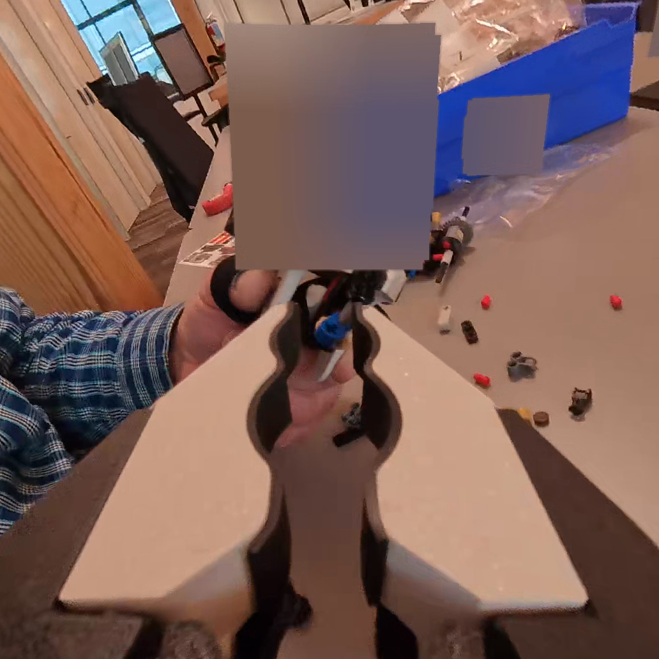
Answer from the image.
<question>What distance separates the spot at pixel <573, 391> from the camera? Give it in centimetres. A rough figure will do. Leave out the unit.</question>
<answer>27</answer>
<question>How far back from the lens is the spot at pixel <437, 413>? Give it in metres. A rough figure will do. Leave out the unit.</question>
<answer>0.09</answer>
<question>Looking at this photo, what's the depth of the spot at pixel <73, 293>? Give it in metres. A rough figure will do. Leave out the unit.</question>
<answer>0.81</answer>
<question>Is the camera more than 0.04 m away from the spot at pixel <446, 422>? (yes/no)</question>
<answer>Yes.</answer>
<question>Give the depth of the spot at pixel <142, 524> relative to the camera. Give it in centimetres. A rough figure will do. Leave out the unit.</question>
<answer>7</answer>
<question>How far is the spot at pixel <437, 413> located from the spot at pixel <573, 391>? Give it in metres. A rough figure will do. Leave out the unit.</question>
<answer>0.21</answer>
